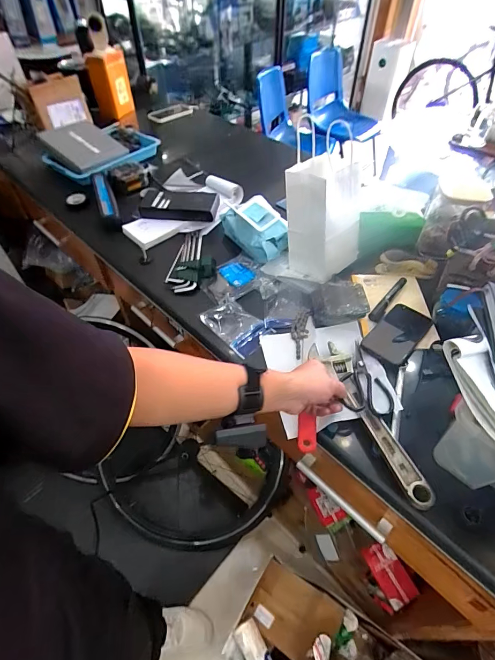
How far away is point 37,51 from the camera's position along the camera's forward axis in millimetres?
1472

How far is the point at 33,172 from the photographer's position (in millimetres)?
1287

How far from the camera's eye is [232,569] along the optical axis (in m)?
1.221

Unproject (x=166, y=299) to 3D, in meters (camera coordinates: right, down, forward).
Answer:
(-0.180, -0.069, 0.803)

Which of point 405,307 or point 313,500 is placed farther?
point 313,500

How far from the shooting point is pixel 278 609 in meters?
0.978

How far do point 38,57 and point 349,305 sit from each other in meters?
1.702

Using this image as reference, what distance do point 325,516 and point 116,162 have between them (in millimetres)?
1297

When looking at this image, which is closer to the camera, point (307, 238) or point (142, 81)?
point (307, 238)

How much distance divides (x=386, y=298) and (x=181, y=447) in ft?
2.984

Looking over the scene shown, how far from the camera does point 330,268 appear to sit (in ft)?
2.598

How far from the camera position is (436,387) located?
2.169 feet

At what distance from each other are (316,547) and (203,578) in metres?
0.393

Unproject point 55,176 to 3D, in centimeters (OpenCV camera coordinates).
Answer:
(-63.5, -50.8, 119.0)

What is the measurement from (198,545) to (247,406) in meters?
1.032

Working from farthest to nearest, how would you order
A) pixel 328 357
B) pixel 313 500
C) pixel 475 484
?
pixel 313 500, pixel 328 357, pixel 475 484

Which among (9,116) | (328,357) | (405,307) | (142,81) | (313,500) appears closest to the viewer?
(328,357)

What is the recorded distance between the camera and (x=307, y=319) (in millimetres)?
733

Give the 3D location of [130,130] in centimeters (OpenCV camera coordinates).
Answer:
(-41.2, -70.1, 126.7)

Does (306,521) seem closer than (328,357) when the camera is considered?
No

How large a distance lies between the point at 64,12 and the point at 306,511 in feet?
7.930

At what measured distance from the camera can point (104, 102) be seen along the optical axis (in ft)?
5.369

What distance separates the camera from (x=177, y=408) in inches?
16.50
